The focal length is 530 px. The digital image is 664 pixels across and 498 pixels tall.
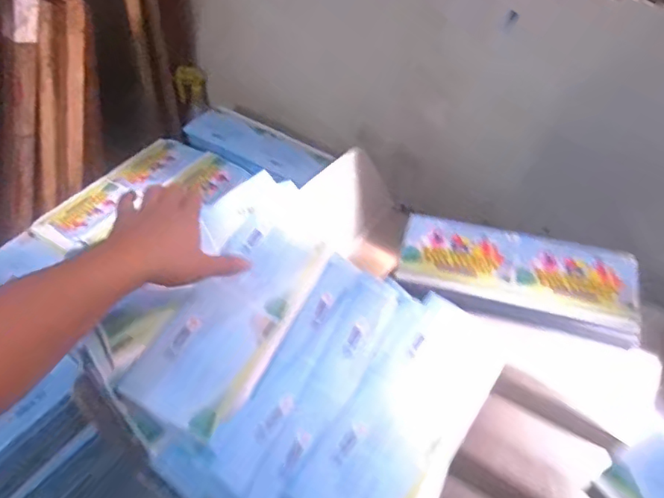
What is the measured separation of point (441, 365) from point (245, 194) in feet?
1.055

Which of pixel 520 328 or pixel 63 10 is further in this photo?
pixel 63 10

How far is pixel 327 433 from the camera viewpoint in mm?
544

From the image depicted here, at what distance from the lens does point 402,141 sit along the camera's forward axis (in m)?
1.013

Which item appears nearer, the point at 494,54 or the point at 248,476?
the point at 248,476

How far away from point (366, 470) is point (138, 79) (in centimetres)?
91.4

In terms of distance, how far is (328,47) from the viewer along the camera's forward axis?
45.53 inches

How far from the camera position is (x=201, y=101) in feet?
4.209

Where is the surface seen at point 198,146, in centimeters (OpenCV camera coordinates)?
(-28.1, -21.5, 112.1)

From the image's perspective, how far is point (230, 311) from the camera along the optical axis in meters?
0.600

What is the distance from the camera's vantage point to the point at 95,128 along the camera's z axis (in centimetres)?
112.4

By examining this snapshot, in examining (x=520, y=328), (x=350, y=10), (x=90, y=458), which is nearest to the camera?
(x=520, y=328)

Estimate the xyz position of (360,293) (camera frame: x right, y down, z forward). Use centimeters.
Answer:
(3.6, 5.5, 66.8)

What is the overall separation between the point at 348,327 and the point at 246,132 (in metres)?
0.630

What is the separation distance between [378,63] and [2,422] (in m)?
0.928

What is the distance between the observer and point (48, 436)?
2.314 feet

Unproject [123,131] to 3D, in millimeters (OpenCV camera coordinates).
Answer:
(-448, -252, 1147)

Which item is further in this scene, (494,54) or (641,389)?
(494,54)

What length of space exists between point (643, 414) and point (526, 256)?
0.776 feet

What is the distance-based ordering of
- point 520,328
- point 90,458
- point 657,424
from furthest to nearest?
point 90,458 → point 520,328 → point 657,424

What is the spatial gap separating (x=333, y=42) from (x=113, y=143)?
1.717ft

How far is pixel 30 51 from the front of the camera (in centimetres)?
91.2

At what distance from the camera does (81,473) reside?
31.57 inches
